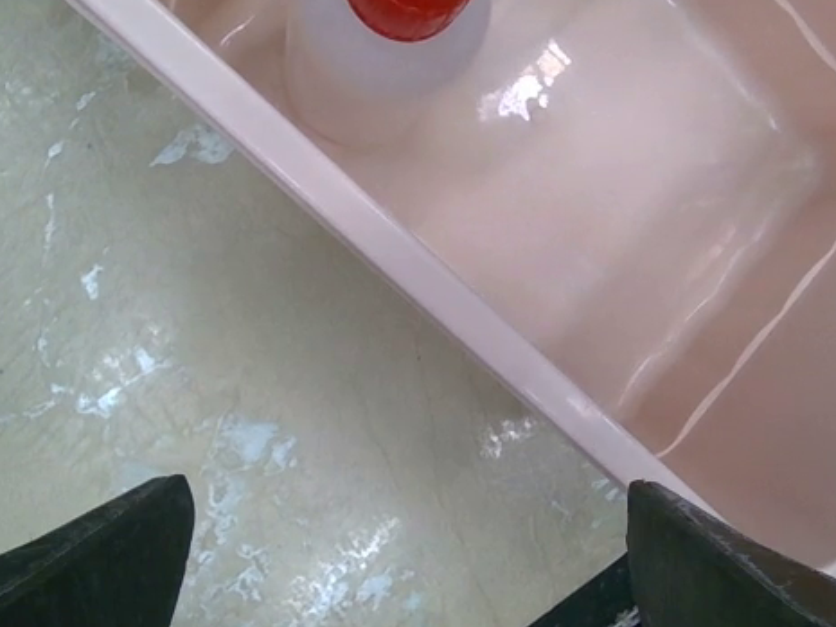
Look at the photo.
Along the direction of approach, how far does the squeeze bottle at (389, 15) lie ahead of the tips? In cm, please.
11.4 centimetres
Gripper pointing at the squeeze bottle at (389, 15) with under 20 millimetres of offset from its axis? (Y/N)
N
